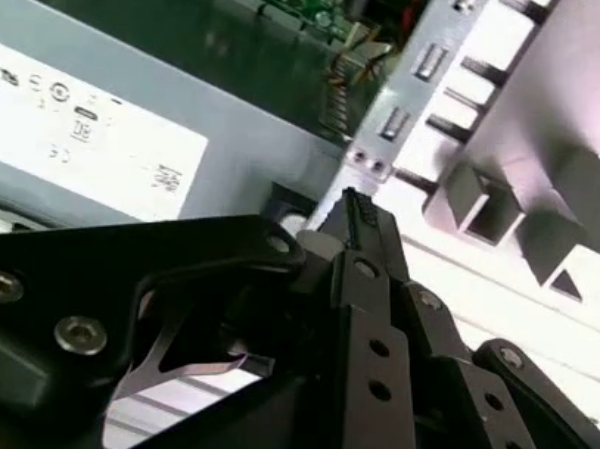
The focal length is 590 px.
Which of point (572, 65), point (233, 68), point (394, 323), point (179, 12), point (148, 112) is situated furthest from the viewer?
point (572, 65)

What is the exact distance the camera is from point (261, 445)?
76mm

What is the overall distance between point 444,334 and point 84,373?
0.236ft

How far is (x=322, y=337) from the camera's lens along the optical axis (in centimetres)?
10.2

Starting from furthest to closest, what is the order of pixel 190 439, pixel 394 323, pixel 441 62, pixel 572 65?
pixel 572 65 > pixel 441 62 > pixel 394 323 > pixel 190 439

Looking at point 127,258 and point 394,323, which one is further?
point 394,323

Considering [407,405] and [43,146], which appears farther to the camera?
[43,146]

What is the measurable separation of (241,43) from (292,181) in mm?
84

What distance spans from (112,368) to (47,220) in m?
0.175

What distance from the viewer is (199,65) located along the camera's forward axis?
21.3 cm

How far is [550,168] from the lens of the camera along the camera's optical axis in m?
0.366

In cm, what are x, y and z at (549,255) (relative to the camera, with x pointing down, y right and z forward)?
(2.0, 15.8, 36.6)

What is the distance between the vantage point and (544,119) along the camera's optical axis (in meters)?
0.353

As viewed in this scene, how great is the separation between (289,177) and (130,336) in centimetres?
14.1

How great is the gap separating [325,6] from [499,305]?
24.3cm

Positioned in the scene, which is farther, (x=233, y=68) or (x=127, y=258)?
(x=233, y=68)

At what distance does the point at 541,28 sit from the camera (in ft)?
1.085

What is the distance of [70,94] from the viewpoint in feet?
0.684

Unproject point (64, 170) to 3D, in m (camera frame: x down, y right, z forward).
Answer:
(-0.020, -0.088, 0.222)

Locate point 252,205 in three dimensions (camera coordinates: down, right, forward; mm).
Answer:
(-7, -18, 222)

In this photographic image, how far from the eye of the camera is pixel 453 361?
0.338 ft

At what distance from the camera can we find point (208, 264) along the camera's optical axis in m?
0.102

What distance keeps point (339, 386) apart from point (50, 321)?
0.040 m
